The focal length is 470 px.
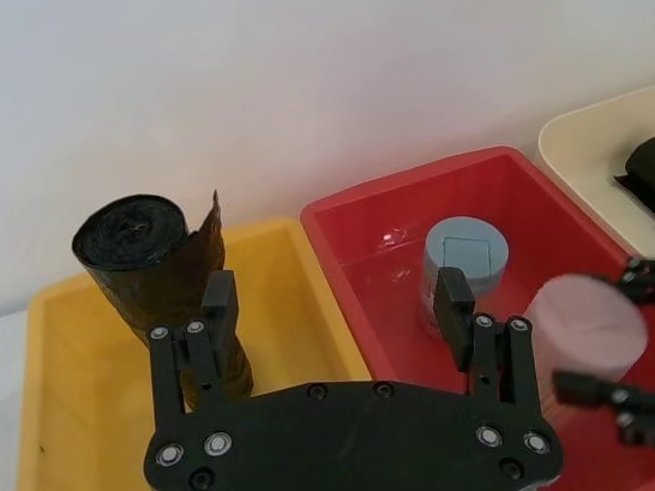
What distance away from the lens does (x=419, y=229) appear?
407 mm

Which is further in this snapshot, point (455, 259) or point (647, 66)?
point (647, 66)

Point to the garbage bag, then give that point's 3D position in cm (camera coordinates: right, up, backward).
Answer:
[146, 251], at (-7.4, -0.2, -19.5)

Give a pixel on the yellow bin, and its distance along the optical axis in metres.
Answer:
[68,426], 0.288 metres

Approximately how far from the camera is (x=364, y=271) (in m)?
0.392

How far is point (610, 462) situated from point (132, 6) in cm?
39.3

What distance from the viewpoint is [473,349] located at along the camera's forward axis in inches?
5.55

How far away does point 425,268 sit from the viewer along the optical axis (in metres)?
0.310

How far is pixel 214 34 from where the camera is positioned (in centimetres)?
28.6

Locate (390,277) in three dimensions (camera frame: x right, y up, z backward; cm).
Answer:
(5.2, -2.6, -38.9)

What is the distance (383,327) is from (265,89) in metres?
0.193

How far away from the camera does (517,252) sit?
40.0 cm

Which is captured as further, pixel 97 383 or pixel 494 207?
pixel 494 207

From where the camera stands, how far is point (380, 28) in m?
0.323

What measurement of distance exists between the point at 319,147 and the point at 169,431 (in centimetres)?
29.7

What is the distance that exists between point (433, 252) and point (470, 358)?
158 millimetres

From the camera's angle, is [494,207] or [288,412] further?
[494,207]

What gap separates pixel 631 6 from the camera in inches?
15.33

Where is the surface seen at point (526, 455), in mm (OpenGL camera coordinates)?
(42, -44, -99)
